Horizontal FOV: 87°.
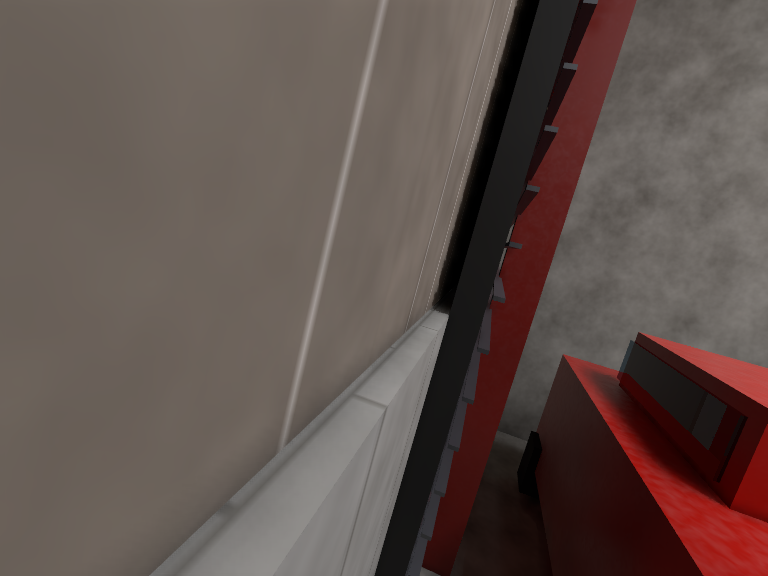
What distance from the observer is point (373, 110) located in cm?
29.0

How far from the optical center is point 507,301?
5.542 ft

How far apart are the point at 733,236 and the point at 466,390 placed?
9.987 ft

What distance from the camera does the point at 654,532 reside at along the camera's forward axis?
44.44 inches

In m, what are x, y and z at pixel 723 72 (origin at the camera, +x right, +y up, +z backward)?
(2.422, 1.538, -2.868)

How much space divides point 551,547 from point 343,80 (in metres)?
2.280

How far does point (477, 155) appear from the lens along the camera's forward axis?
1046mm

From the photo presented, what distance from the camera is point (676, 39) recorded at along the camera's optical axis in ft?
9.587

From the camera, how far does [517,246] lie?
98.6 centimetres

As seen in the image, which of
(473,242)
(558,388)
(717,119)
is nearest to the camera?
(473,242)

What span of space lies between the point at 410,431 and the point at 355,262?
0.619 meters

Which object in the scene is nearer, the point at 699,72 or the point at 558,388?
the point at 558,388

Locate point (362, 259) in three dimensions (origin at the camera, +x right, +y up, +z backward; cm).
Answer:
(-2.0, 2.6, -36.6)

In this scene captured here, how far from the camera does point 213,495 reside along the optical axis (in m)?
0.227

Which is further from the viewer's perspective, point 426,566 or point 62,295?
point 426,566

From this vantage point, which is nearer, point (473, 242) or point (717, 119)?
point (473, 242)

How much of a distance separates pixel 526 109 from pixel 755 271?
314.5 cm

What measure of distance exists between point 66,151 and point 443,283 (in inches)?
42.61

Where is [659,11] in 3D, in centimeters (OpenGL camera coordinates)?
(201.0, 201.8, -293.3)

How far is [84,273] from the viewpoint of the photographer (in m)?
0.117

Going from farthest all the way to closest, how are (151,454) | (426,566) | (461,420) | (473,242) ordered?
(426,566) → (461,420) → (473,242) → (151,454)

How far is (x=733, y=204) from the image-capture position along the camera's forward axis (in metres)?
2.928

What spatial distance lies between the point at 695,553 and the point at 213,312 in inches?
51.53
